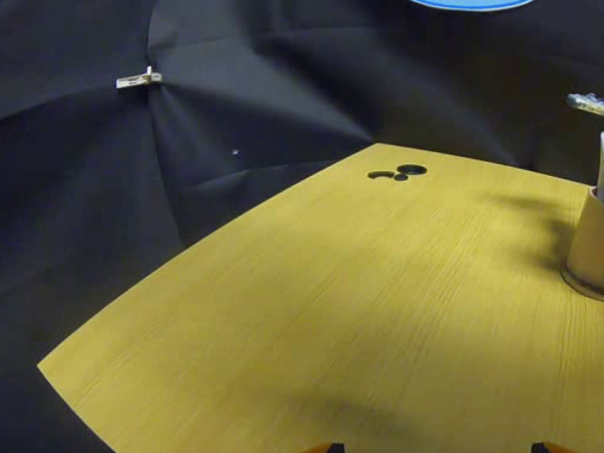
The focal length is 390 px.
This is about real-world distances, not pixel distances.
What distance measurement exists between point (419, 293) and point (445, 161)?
1.434ft

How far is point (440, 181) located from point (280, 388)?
0.464 meters

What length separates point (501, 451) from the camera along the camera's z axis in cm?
17.4

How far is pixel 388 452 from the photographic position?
0.636ft

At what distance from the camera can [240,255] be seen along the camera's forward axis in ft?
1.429

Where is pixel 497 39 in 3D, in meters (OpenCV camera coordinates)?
(0.279, -0.369, 0.505)

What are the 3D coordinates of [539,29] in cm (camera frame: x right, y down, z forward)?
(32.8, -38.5, 45.2)

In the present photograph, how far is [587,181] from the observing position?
55.0 centimetres

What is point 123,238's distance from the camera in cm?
77.1

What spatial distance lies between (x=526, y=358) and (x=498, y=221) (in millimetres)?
262

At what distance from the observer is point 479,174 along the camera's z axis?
2.019 ft

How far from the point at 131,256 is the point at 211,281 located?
479 millimetres

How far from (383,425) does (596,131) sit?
0.626 meters

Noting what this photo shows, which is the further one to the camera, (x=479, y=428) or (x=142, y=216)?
(x=142, y=216)

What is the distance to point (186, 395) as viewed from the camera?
26.2cm

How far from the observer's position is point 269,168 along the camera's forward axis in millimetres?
775

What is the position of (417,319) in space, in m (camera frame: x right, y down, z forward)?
(0.097, 0.090, 0.304)

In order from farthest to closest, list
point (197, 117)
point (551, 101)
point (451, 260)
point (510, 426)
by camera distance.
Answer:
point (197, 117)
point (551, 101)
point (451, 260)
point (510, 426)

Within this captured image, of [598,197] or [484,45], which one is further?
[484,45]

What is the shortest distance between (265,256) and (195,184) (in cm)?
41.0

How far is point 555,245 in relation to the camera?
1.275 feet

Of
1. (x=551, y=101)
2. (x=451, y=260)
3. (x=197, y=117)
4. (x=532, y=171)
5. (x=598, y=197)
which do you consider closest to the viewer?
(x=598, y=197)

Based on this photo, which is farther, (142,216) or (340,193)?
(142,216)
